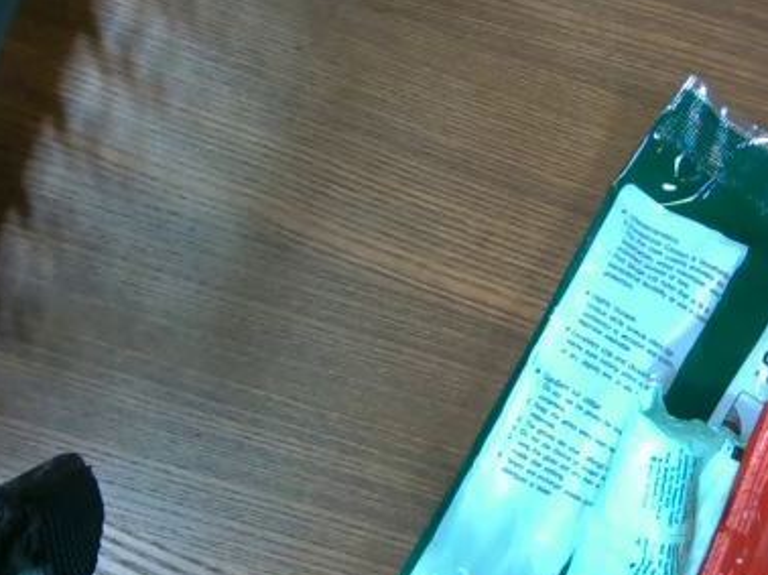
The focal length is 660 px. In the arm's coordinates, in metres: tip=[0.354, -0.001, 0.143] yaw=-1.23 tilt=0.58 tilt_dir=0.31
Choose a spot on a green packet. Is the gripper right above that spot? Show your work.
Green packet: pixel (730, 232)
Where the gripper would land: (436, 399)
Gap right in the image ≈ 0.109 m
Gap up in the image ≈ 0.063 m
Image right, in the arm's axes = (cos(yaw), sin(yaw)) = (cos(-1.23), sin(-1.23)) = (0.334, -0.942)
Image up, in the arm's axes = (-sin(yaw), cos(yaw)) = (0.942, 0.334)
Move = gap right × image right + gap up × image up = 0.109 × (0.334, -0.942) + 0.063 × (0.942, 0.334) = (0.096, -0.082) m
New position = tip + move = (0.354, -0.001) + (0.096, -0.082) = (0.450, -0.083) m
Distance to move = √(0.096² + (-0.082)²) = 0.126 m
Lined up (within 0.02 m)? 0.126 ≥ 0.02, so no
